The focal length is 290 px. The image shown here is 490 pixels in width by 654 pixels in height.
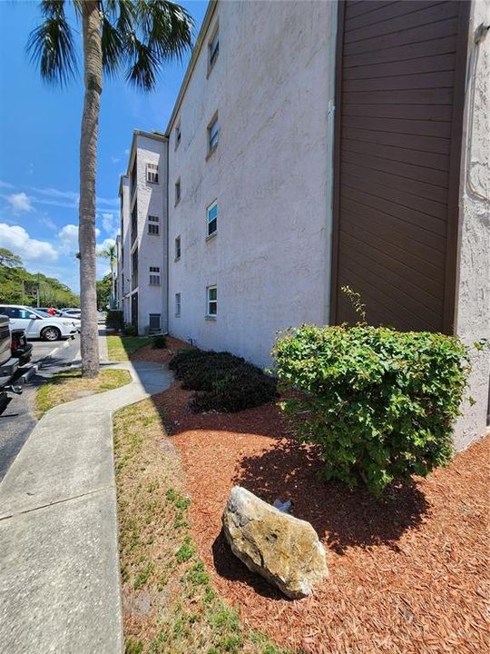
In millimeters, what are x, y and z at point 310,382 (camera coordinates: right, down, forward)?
(561, 476, 2439)

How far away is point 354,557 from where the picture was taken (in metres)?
2.16

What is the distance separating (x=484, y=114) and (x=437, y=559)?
4.89 m

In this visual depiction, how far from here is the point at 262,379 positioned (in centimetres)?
586

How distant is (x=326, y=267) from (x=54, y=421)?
5.27 meters

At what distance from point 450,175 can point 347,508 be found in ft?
12.8

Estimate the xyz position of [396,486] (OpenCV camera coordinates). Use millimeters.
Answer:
(1533, 1607, 2887)

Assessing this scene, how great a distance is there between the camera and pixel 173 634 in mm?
1727

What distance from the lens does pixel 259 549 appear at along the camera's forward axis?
6.49 feet

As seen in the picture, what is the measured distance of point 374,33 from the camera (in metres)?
4.23

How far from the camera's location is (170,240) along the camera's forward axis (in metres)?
17.3

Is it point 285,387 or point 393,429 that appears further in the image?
point 285,387

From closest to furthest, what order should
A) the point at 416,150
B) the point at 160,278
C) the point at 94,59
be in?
1. the point at 416,150
2. the point at 94,59
3. the point at 160,278

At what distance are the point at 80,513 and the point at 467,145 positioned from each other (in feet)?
19.1

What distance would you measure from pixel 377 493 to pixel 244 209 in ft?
23.9

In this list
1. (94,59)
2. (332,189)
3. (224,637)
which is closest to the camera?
(224,637)

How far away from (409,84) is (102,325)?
34.6 metres

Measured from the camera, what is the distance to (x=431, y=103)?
3.64 m

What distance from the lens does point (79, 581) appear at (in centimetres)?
203

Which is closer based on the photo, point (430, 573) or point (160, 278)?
point (430, 573)

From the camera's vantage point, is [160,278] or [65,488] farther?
[160,278]

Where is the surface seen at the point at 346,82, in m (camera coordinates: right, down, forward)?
(1.62, -3.92, 4.58)

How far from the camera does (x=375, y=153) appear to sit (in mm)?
4230
